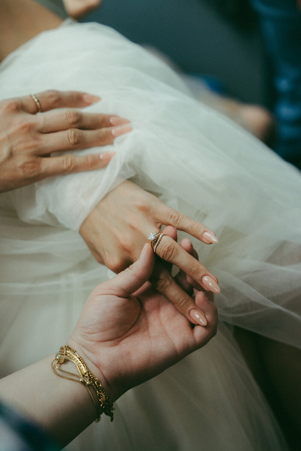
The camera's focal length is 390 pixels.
### How long is the gold bracelet at 83,379 in actual size?
62 mm.

